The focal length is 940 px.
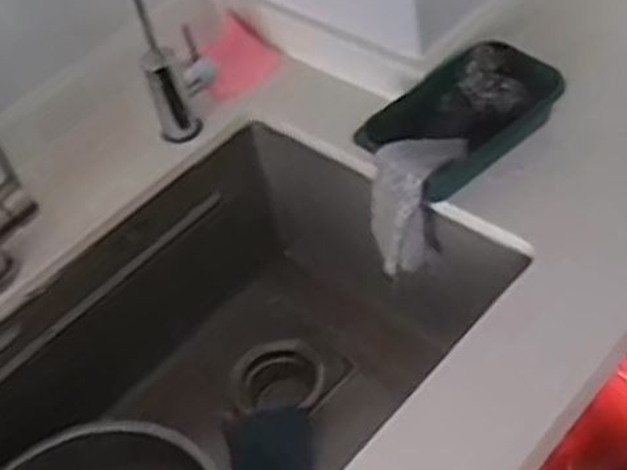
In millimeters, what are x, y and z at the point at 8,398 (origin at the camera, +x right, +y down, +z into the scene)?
(-317, 172, 999)

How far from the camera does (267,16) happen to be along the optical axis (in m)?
1.047

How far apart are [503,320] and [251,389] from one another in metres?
0.361

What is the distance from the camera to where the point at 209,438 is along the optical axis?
37.96 inches

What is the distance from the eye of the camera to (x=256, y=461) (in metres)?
0.961

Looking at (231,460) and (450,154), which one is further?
(231,460)

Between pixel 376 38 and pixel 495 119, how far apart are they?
0.522 ft

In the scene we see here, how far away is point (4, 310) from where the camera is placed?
88.0 centimetres

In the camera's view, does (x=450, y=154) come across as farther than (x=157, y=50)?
No

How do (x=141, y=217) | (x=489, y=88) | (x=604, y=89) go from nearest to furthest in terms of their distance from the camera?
(x=489, y=88) → (x=141, y=217) → (x=604, y=89)

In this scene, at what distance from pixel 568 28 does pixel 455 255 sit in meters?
0.452

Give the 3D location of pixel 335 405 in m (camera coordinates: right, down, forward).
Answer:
(0.023, 0.183, 1.002)

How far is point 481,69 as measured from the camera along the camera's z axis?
87.3 centimetres

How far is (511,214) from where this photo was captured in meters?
0.826

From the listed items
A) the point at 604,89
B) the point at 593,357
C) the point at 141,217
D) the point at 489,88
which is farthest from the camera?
the point at 604,89

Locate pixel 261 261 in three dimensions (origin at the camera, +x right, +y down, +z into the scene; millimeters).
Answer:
(-57, 31, 1065)

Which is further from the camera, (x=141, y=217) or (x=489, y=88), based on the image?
(x=141, y=217)

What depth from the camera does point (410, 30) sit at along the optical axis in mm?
899

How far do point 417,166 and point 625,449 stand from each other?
30.7 cm

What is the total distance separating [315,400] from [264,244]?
18.5 cm

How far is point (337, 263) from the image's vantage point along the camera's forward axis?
1.117 meters

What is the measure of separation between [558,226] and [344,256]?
36.4cm

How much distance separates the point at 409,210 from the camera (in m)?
0.822
